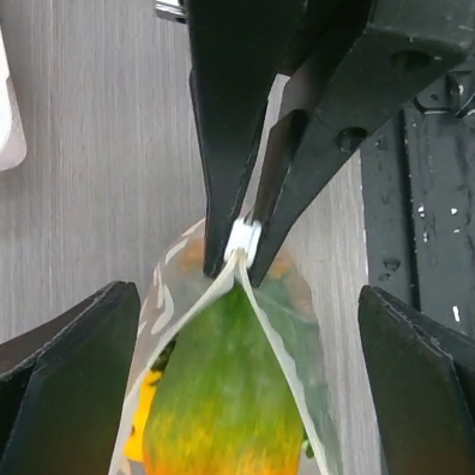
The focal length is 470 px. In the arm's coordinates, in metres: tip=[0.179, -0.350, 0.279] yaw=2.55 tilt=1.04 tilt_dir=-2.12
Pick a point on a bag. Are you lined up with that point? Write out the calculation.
Bag: pixel (298, 358)
Where the gripper would land if it went straight down: (248, 296)
Offset right in the picture: about 0.016 m
Offset up in the picture: about -0.023 m
Picture right, in the arm's axes = (cos(yaw), sin(yaw)) = (cos(2.55), sin(2.55)) = (-0.830, 0.558)
Picture up, in the arm's axes = (-sin(yaw), cos(yaw)) = (-0.558, -0.830)
Move = offset right * picture right + offset up * picture up = 0.016 * (-0.830, 0.558) + (-0.023) * (-0.558, -0.830) = (0.000, 0.028) m
New position = tip + move = (0.179, -0.350) + (0.000, 0.028) = (0.179, -0.322) m
Length of the move = sqrt(0.000^2 + 0.028^2) = 0.028 m
Lined up (within 0.02 m)? 0.028 >= 0.02, so no
